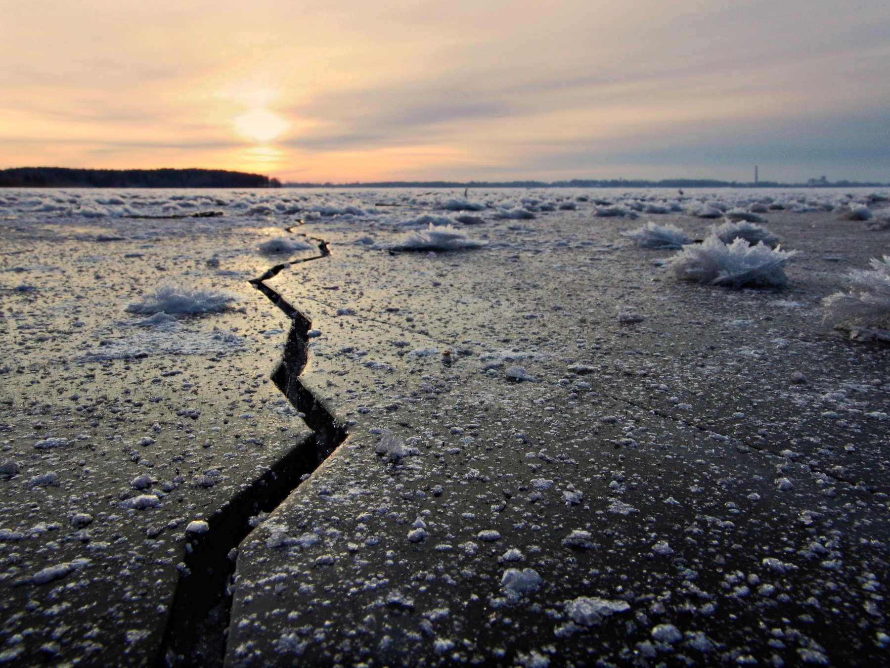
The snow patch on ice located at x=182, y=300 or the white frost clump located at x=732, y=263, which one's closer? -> The nearer one is the snow patch on ice.
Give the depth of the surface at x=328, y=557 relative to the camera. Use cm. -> That's 23.2 centimeters.
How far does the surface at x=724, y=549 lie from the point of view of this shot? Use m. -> 0.236 meters, roughly.
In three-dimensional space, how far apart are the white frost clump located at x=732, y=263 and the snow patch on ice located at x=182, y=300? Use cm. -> Close to 50.5 centimeters.
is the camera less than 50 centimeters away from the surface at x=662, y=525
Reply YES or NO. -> YES.
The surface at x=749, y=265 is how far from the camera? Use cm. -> Its depth is about 58.6 centimeters.
